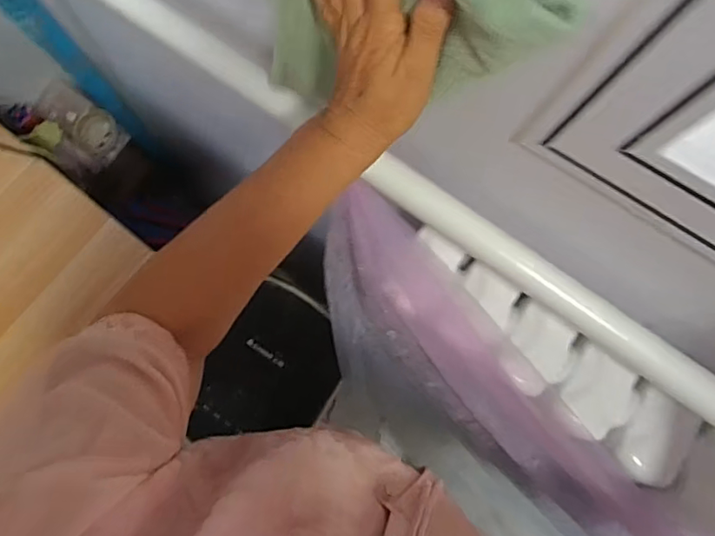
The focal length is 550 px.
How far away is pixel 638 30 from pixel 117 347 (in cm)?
33.0

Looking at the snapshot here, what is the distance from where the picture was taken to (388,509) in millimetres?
380

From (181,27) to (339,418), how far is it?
2.805 ft

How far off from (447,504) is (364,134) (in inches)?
10.09

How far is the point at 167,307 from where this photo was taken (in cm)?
37.2

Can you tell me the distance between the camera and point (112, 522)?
247 millimetres

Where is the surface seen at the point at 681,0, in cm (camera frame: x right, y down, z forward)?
(14.1, -12.1, 26.2)

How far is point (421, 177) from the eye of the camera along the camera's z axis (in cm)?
51.1

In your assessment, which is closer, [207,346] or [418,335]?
[207,346]

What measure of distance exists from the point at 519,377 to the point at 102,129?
91.9 centimetres

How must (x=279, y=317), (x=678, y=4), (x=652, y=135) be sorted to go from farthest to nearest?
(x=279, y=317)
(x=652, y=135)
(x=678, y=4)

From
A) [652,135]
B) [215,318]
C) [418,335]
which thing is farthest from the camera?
[418,335]

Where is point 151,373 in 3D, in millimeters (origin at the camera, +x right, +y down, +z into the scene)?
(-124, 62, 323)

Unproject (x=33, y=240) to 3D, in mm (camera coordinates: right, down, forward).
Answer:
(-453, -38, 711)

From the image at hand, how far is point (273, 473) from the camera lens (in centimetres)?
32.1

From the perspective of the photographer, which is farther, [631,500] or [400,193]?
[631,500]

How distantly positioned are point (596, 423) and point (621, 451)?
0.095 ft

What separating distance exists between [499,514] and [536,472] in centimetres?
55.8

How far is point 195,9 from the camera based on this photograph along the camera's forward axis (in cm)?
49.9

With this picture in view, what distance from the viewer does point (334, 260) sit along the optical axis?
634 mm

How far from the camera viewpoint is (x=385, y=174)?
509 mm

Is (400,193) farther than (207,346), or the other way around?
(400,193)

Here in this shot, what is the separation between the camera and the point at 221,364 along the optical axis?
0.846m
